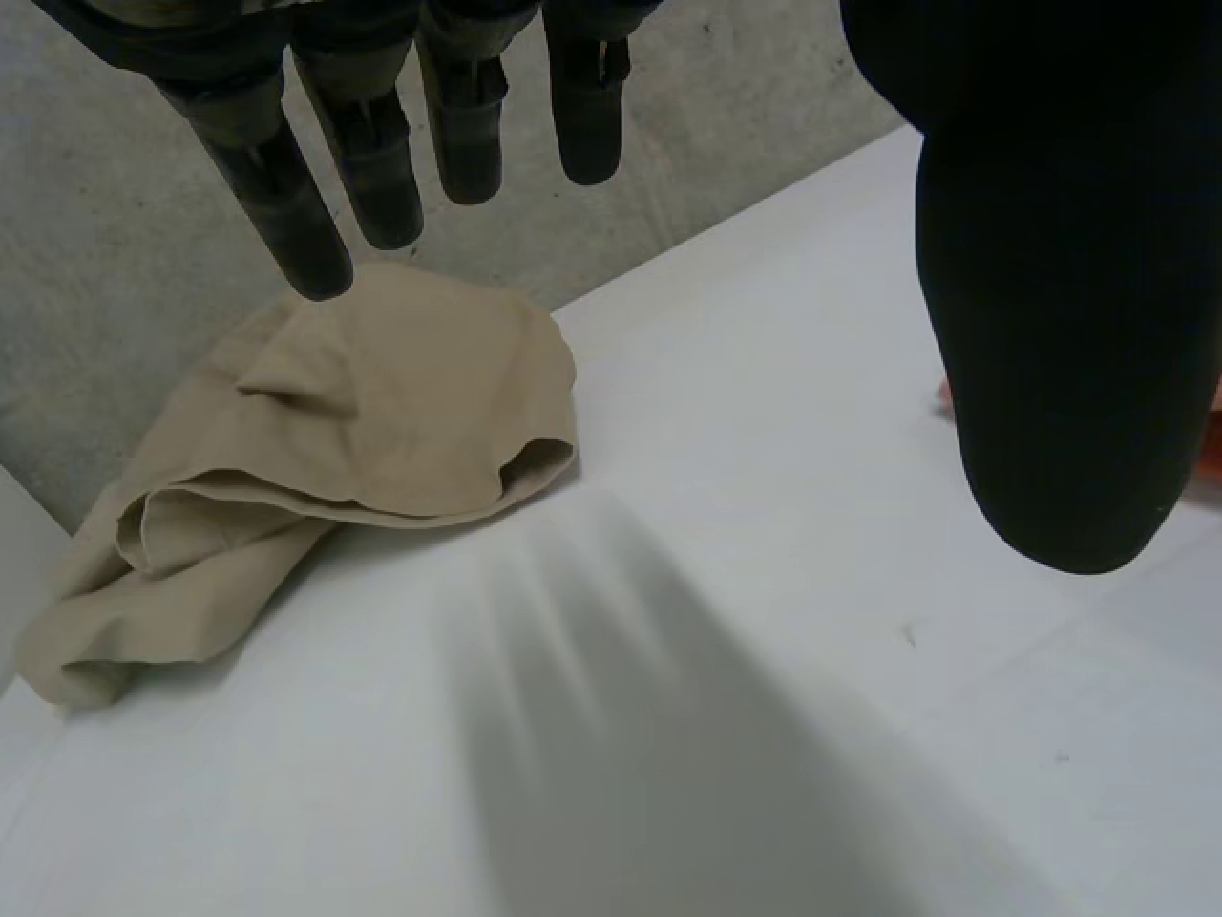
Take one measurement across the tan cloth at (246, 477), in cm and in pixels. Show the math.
Actual span ≈ 29.4 cm
Edge pixels: (63, 570), (552, 323)
Span in the image = √((552 - 63)² + (570 - 323)²) = 548 px
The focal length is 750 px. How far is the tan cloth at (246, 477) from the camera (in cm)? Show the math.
Distance = focal length × actual span / span in the image = 750 × 29.4 / 548 = 40.2 cm
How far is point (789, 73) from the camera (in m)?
0.668
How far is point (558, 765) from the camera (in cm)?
21.7
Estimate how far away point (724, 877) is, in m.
0.170
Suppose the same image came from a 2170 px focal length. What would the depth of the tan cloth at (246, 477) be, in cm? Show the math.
Distance = focal length × actual span / span in the image = 2170 × 29.4 / 548 = 116.4 cm
